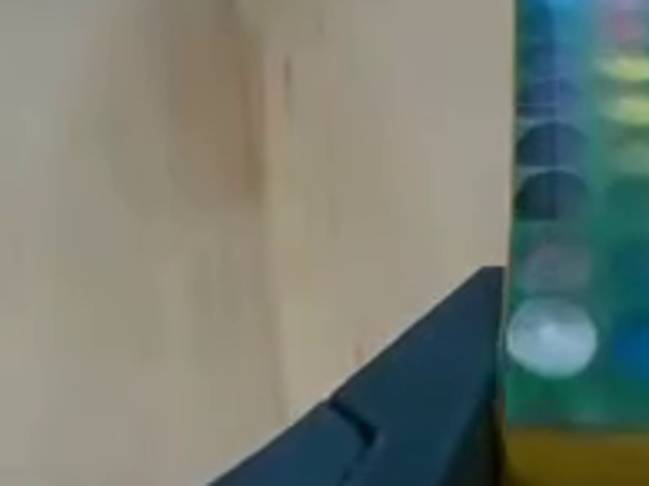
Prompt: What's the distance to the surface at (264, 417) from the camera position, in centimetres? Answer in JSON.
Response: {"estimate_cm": 20.7}

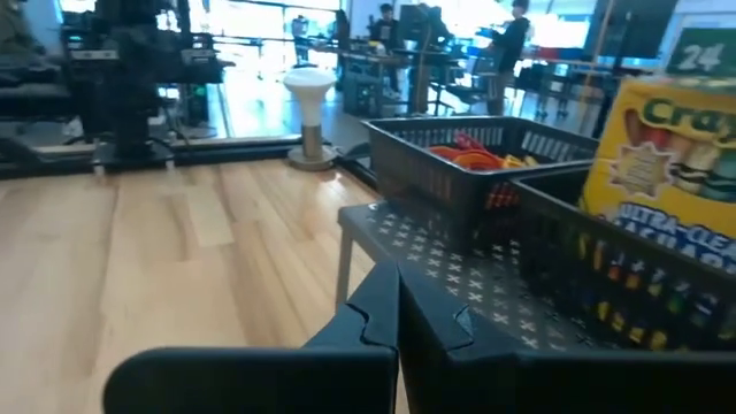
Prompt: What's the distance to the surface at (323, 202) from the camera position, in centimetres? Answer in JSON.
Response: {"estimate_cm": 56.7}

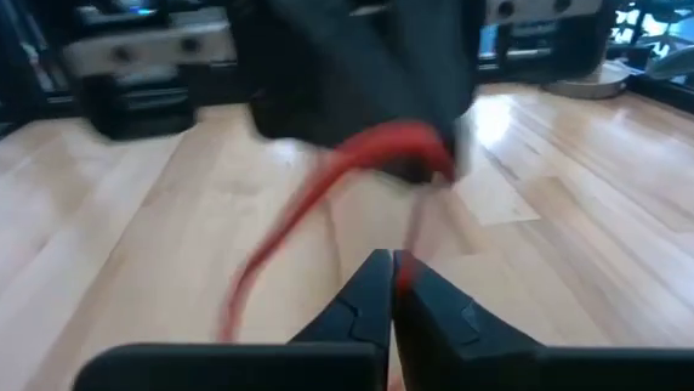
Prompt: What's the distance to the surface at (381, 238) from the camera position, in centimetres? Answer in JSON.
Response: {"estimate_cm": 24.3}

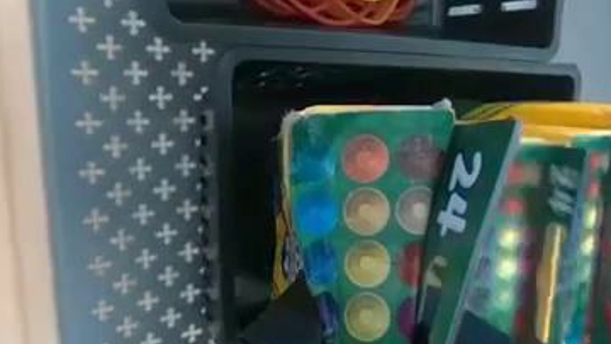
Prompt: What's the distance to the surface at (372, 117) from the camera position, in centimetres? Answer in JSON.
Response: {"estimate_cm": 8.0}

